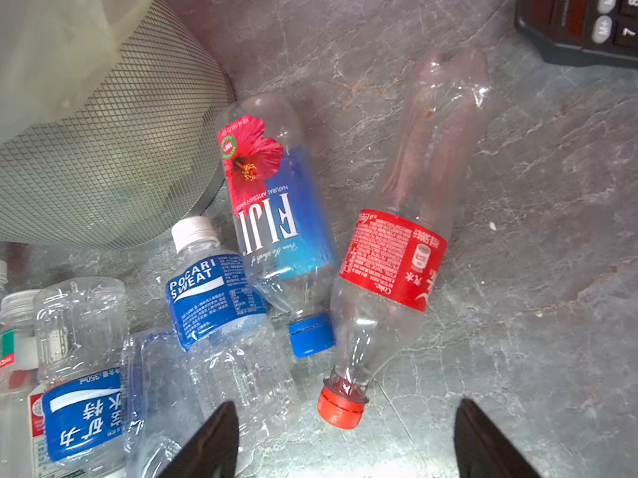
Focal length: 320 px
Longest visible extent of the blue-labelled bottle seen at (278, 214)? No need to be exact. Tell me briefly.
That's around 177mm.
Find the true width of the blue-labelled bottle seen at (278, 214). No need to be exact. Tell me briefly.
Something like 61mm.
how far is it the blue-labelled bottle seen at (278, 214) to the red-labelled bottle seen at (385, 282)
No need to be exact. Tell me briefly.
It's about 81mm.
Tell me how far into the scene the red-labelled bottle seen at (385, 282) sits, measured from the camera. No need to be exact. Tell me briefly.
About 194mm from the camera.
